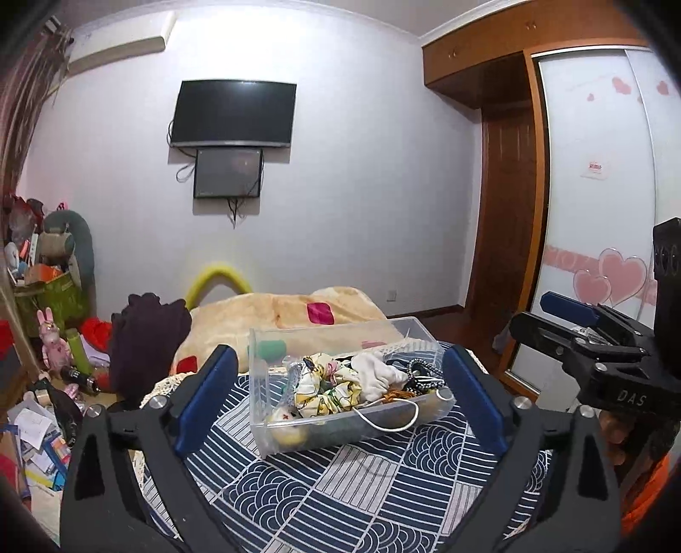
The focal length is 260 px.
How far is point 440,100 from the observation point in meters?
1.768

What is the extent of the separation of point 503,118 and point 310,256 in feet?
6.795

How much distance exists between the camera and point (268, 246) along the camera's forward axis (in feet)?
5.189

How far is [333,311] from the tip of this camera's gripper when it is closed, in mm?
777

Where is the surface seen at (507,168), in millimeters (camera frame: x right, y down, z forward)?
(1414, -905, 1756)

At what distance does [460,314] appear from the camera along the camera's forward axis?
2.365 metres

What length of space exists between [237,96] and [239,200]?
0.649 m

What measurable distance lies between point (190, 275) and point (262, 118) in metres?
1.045

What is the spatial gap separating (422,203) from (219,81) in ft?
5.604

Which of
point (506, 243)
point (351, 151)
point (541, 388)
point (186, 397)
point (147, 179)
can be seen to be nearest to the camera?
point (186, 397)

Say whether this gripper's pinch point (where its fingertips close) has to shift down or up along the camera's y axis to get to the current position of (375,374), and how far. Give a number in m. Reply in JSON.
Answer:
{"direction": "down", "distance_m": 0.078}

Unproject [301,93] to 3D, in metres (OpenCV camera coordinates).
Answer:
(-0.254, -1.166, 1.374)

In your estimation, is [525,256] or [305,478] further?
[525,256]

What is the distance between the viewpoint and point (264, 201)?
1.498 meters

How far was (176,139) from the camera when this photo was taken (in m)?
1.123

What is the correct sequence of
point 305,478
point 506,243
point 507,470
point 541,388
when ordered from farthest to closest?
point 506,243 > point 541,388 > point 305,478 > point 507,470

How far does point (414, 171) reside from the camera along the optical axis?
1.847 m

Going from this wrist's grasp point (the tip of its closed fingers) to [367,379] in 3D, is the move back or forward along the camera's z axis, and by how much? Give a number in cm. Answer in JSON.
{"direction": "forward", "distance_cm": 14.7}

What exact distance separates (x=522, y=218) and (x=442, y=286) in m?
0.968

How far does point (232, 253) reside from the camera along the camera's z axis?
4.925 ft

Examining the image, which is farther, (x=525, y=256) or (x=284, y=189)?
(x=525, y=256)

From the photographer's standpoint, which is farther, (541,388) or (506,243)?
(506,243)

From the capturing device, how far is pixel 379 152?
1.698 metres

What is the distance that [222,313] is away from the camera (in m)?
0.778

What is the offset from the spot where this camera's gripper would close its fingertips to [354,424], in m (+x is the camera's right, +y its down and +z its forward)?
(0.014, 0.122, 0.111)

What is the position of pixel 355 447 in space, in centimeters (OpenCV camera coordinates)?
(1.6, 20.2, 25.8)

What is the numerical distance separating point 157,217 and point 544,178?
215.5cm
